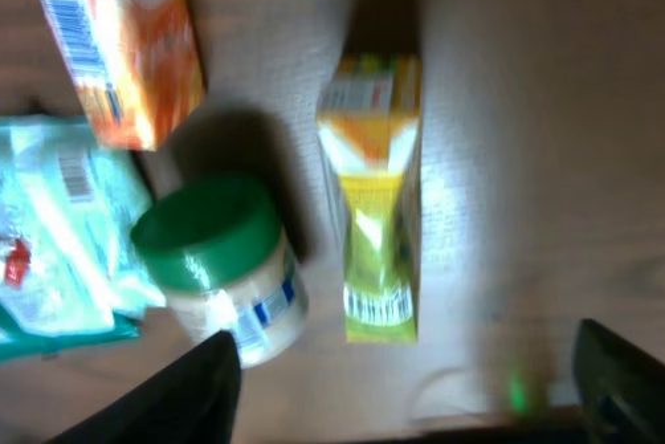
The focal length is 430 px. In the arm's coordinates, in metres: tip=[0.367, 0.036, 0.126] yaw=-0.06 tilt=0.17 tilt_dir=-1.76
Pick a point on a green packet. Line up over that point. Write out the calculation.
Green packet: at (370, 111)
Going straight down, the gripper lands at: (402, 180)
Error right in the image ≈ -0.012 m
Error up in the image ≈ 0.023 m
Image right, in the arm's axes = (cos(yaw), sin(yaw)) = (cos(-0.06), sin(-0.06)) = (0.998, -0.060)
Image up, in the arm's axes = (-sin(yaw), cos(yaw)) = (0.060, 0.998)
Move = error right · image right + error up · image up = -0.012 · (0.998, -0.060) + 0.023 · (0.060, 0.998) = (-0.011, 0.024) m
Goal = tip + move = (0.367, 0.036) + (-0.011, 0.024) = (0.356, 0.060) m
Distance to move = √((-0.011)² + 0.024²) = 0.026 m
Lined up before moving (within 0.02 m)? 0.026 ≥ 0.02, so no
